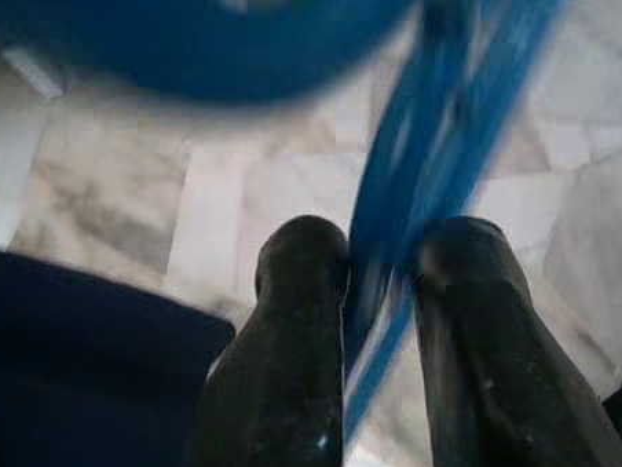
Operator: In this picture, how far from the camera is the point at (374, 287)? Tell me briefly.
Robot: Looks like 10 centimeters.
Operator: Find the depth of the point at (560, 466). Tell me briefly.
Robot: Close to 7 centimeters.
Operator: Would you say the point at (168, 273) is behind the point at (469, 244), depth-wise, from the camera's view? (yes/no)
Robot: yes
Operator: how far between the point at (597, 273) and the point at (138, 225)
Tell me briefly.
Robot: It's about 70 centimeters.
Operator: What's the z-distance of the point at (138, 225) from the camera? Tell me briefly.
Robot: Around 93 centimeters.
Operator: what depth is the point at (597, 273) at
Tell me briefly.
Robot: The point at (597, 273) sits about 76 centimeters away.
Operator: Give an estimate of the distance between the point at (168, 273) and the point at (469, 244). Tell me briefly.
Robot: ~84 centimeters
